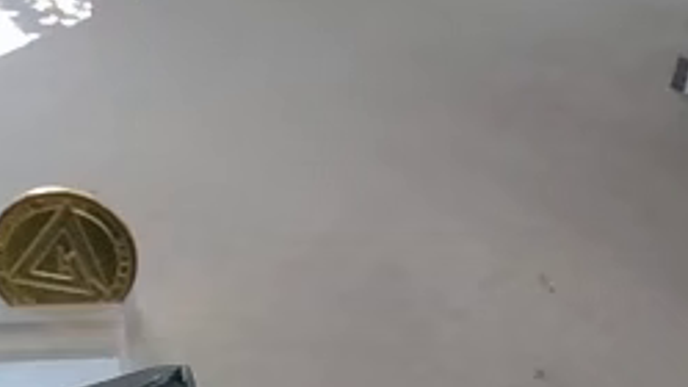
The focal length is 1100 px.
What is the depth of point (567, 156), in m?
0.257
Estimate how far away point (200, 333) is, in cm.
20.2
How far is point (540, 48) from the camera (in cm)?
29.0
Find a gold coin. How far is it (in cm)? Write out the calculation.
Location: (56, 247)
Endpoints: (59, 188), (63, 302)
Size in pixels = sqrt((63 - 59)^2 + (302 - 188)^2) = 114 px
Physical size ≈ 1.9 cm
Depth = focal length * physical size / size in pixels = 1100 * 1.9 / 114 = 18.3 cm
